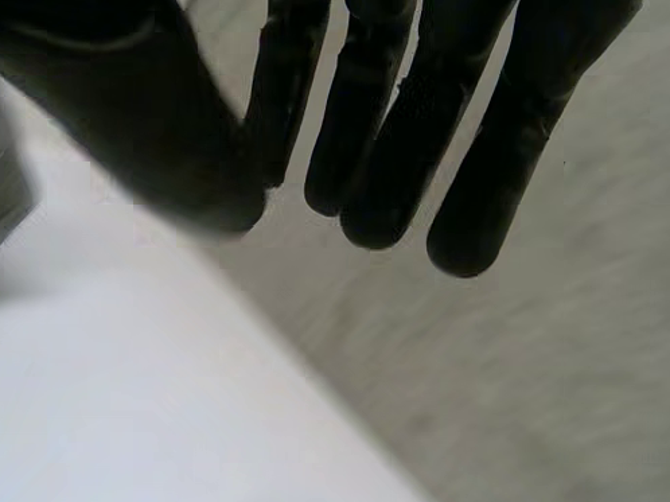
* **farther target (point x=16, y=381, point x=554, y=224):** point x=554, y=224
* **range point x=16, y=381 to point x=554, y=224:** 61cm
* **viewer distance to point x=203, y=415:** 57cm
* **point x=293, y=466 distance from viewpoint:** 60cm
